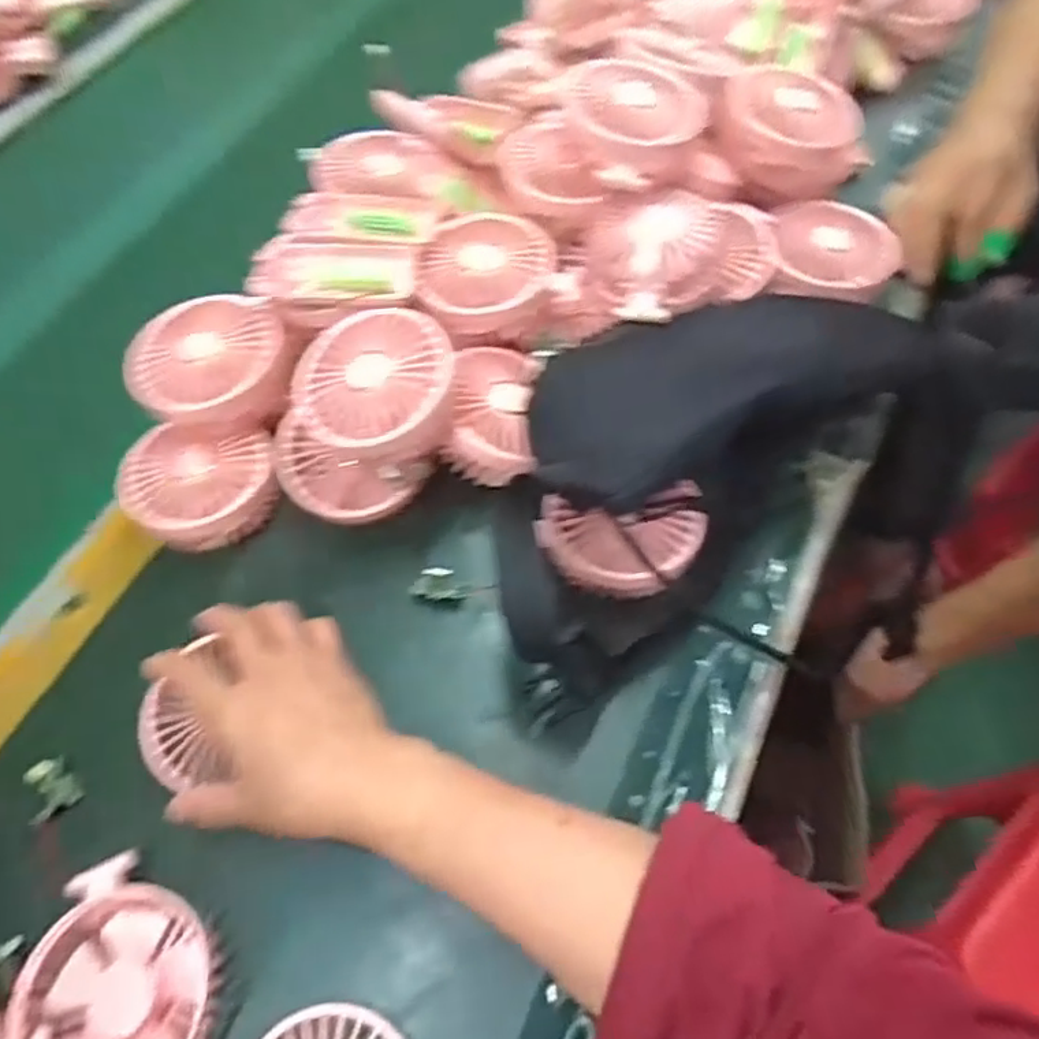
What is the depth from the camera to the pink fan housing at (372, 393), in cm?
43.9
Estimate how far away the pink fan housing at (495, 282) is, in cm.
50.0
